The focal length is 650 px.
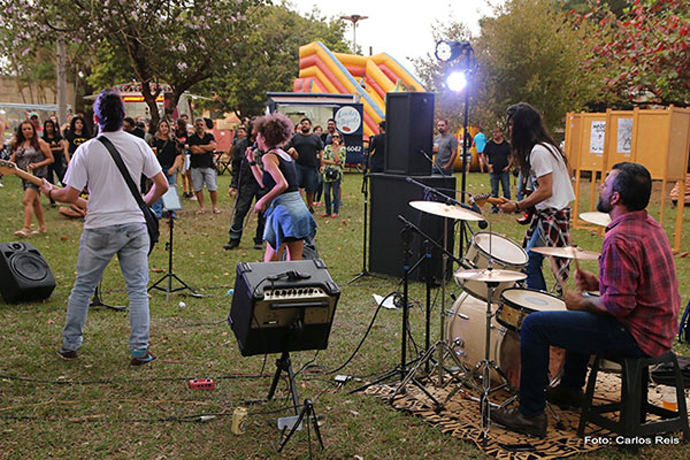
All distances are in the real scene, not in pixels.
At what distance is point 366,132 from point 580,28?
8.59 metres

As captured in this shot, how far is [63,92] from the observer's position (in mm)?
20234

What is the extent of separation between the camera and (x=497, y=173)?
1378 centimetres

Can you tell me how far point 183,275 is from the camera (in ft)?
26.7

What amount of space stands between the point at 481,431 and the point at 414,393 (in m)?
0.69

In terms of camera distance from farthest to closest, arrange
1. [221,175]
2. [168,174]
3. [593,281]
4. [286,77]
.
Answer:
[286,77], [221,175], [168,174], [593,281]

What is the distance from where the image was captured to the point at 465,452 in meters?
3.86

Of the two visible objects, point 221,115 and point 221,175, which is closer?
point 221,175

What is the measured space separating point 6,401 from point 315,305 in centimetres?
230

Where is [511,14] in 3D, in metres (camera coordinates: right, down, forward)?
(5.73, -7.44, 22.39)

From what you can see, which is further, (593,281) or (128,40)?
(128,40)

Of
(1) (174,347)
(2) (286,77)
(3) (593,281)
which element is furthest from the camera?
(2) (286,77)

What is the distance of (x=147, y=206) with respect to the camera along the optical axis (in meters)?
5.01

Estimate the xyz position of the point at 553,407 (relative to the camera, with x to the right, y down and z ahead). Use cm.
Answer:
(144, 123, 448)

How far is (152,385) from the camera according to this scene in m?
4.70

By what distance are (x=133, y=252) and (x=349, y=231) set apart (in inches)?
272

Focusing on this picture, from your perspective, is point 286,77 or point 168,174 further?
point 286,77

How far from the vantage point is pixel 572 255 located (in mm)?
3959

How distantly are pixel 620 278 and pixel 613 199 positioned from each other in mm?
480

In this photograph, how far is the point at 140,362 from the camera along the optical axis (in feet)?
16.7

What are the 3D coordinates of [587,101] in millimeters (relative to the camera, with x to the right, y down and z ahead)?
(8372, -4435, 22453)

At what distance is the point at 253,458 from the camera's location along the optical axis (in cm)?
373

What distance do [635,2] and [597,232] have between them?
4840 mm
